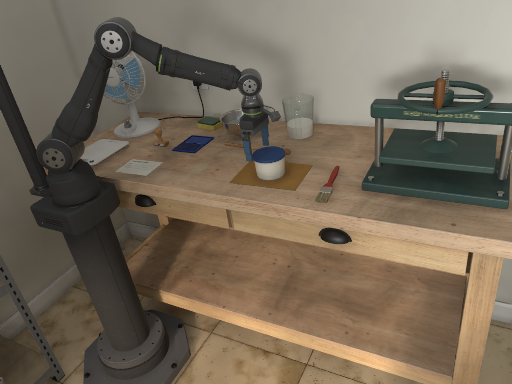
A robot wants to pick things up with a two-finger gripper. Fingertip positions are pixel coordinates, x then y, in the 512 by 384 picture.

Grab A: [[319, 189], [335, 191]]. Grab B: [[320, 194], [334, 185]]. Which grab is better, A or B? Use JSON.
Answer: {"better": "A", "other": "finger_hits_object"}

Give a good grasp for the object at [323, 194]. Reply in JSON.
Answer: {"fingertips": [[318, 187], [337, 188]]}

